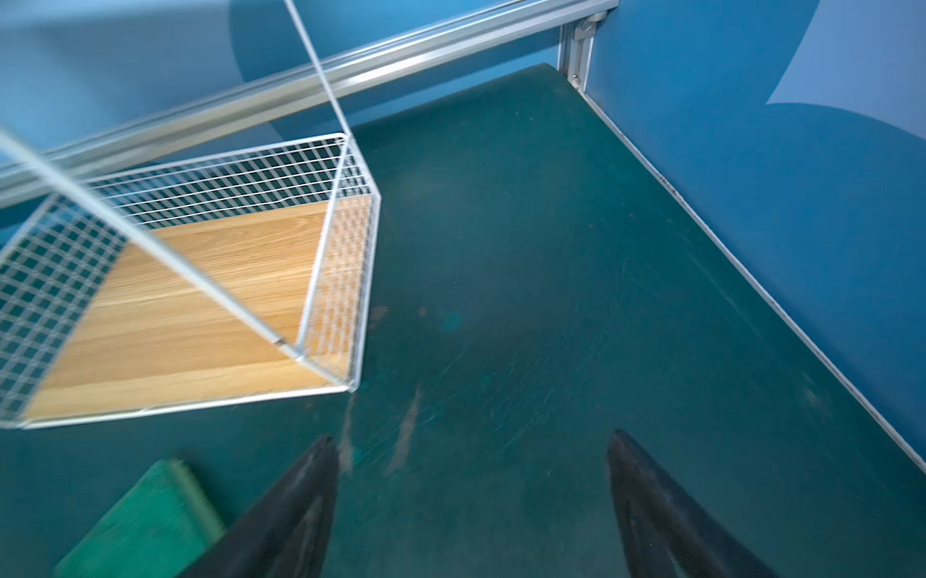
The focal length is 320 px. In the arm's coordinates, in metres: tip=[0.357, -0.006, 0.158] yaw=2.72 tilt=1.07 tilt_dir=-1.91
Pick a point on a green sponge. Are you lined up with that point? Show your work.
Green sponge: at (162, 524)
Where the gripper would land if it went straight down: (496, 487)
Error right in the picture ≈ -0.225 m
Error up in the picture ≈ -0.022 m
Picture right, in the arm's axes = (cos(yaw), sin(yaw)) = (cos(2.72), sin(2.72)) = (-0.912, 0.409)
Picture up, in the arm's axes = (-sin(yaw), cos(yaw)) = (-0.409, -0.912)
Move = error right × picture right + error up × picture up = -0.225 × (-0.912, 0.409) + (-0.022) × (-0.409, -0.912) = (0.214, -0.072) m
Target = tip + move = (0.357, -0.006) + (0.214, -0.072) = (0.571, -0.078) m
Distance to move = √(0.214² + (-0.072)²) = 0.226 m
Lined up (within 0.02 m)? 0.226 ≥ 0.02, so no
